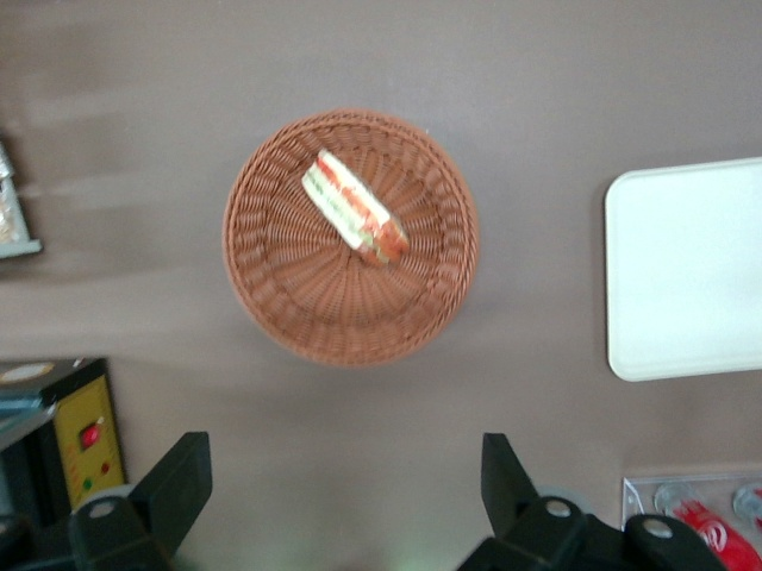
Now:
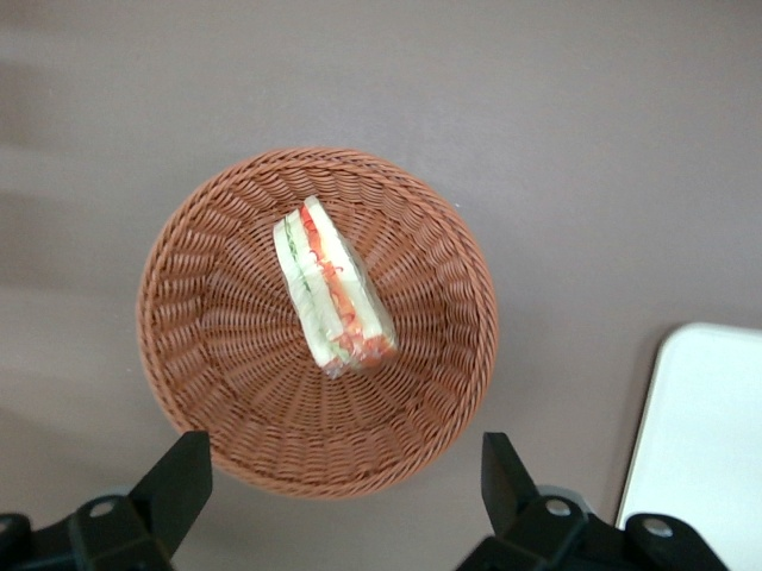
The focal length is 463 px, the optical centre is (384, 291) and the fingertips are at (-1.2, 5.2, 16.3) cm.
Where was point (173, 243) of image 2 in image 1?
[237, 206]
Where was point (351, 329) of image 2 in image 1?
[370, 221]
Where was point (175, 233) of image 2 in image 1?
[237, 199]
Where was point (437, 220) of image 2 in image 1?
[412, 142]
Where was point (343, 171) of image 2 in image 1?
[339, 126]
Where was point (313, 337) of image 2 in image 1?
[347, 231]
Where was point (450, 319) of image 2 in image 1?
[442, 214]
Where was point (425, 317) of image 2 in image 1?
[424, 218]
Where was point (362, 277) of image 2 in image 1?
[371, 194]
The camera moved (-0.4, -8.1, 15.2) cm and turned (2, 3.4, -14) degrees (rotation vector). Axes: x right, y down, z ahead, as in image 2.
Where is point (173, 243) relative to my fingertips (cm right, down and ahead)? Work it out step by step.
Match in image 1: (237, 206)
Lens distortion: small
Without the rotation = (237, 206) rotated by (-2, -3.4, 14) degrees = (231, 184)
Disparity in y = 184 - 243 = -59 px
Pixels from centre = 184 - 291 = -107 px
Depth = (focal length * move down - pixels from centre * move ahead) / disparity = (463 * (-8.1) - (-107) * 15.2) / (-59) = (-3750.3 - (-1626.4)) / (-59) = -2123.9 / (-59) = 36.0 cm
Right of the camera: about -16.5 cm
Down from the camera: about -3.8 cm
Offset = (right, down, depth) - fingertips = (-16.5, -3.8, 36.0) - (-1.2, 5.2, 16.3) = (-15.3, -9.0, 19.7) cm
Would the fingertips close on that exact spot? no
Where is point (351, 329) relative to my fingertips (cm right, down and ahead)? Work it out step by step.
Match in image 1: (370, 221)
Lens distortion: small
Without the rotation = (370, 221) rotated by (-2, -3.4, 14) degrees = (358, 233)
Disparity in y = 233 - 329 = -96 px
Pixels from centre = 233 - 291 = -58 px
Depth = (focal length * move down - pixels from centre * move ahead) / disparity = (463 * (-8.1) - (-58) * 15.2) / (-96) = (-3750.3 - (-881.6)) / (-96) = -2868.7 / (-96) = 29.9 cm
Right of the camera = (x - centre x) * depth / focal length = (351 - 384) * 29.9 / 463 = -2.1 cm
Down from the camera = (y - centre y) * depth / focal length = (329 - 291) * 29.9 / 463 = 2.5 cm
Offset = (right, down, depth) - fingertips = (-2.1, 2.5, 29.9) - (-1.2, 5.2, 16.3) = (-0.9, -2.7, 13.6) cm
Would the fingertips close on that exact spot? no
